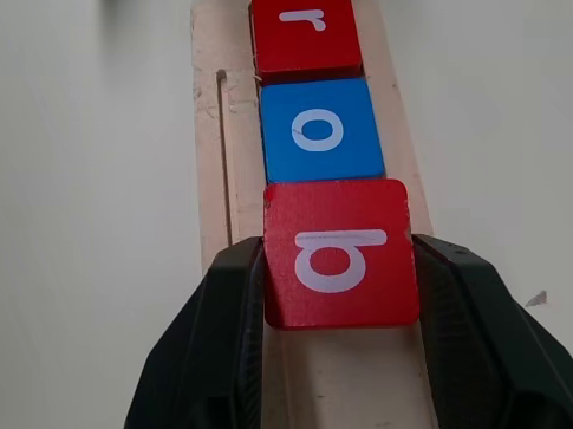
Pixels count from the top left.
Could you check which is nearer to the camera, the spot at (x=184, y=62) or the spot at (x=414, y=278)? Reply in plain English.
The spot at (x=414, y=278) is closer.
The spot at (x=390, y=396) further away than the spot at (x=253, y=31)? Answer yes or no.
no
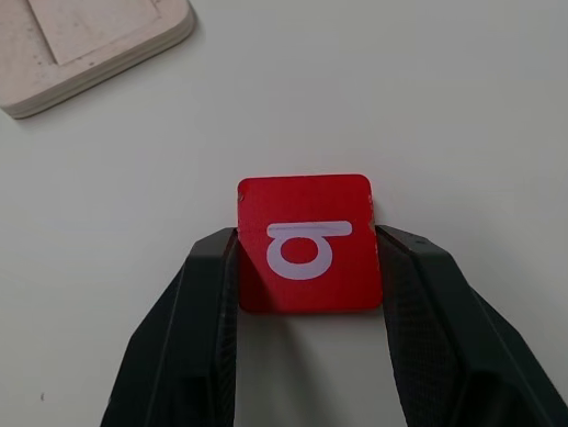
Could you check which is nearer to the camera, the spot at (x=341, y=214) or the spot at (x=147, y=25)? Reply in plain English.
The spot at (x=341, y=214) is closer.
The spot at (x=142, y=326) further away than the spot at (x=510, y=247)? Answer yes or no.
no
